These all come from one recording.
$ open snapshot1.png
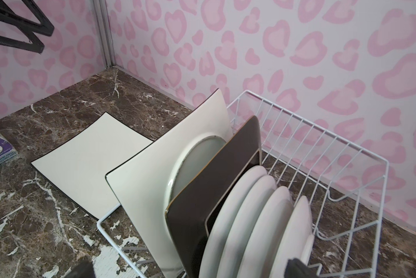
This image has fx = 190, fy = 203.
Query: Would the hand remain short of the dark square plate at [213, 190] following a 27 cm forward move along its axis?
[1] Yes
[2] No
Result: [2] No
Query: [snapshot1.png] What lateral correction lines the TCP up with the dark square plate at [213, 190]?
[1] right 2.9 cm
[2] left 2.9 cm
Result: [1] right 2.9 cm
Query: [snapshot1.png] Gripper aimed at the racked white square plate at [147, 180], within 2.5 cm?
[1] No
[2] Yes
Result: [1] No
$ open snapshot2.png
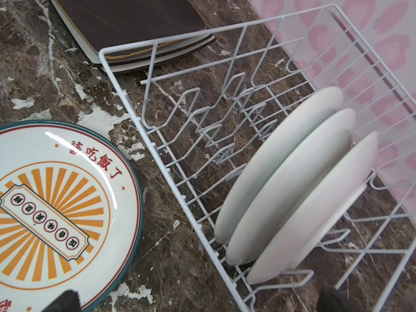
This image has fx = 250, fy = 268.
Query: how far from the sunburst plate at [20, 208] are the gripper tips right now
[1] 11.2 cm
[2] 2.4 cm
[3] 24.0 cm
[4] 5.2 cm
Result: [3] 24.0 cm
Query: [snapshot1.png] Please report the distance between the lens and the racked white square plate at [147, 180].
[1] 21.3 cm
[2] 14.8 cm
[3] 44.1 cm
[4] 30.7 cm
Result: [1] 21.3 cm
